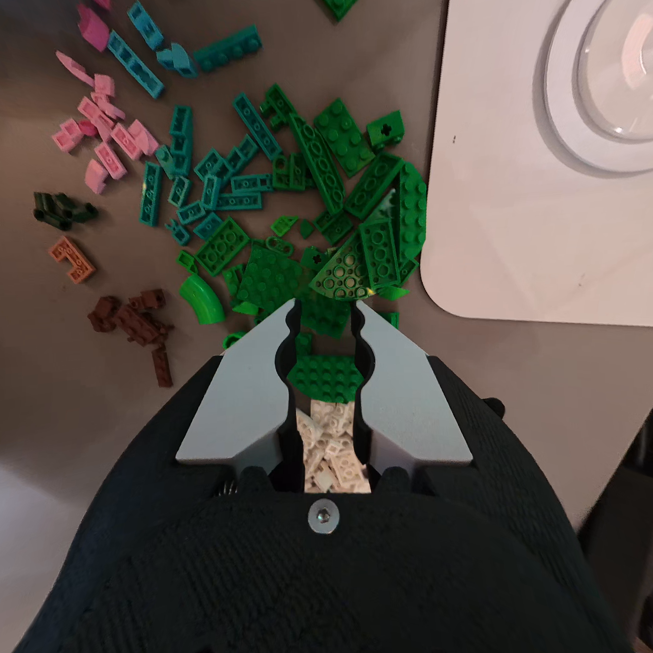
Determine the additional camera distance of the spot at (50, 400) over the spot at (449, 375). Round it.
around 0.11 meters

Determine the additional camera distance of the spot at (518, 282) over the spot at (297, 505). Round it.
around 0.09 meters

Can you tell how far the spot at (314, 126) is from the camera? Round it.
around 0.14 meters

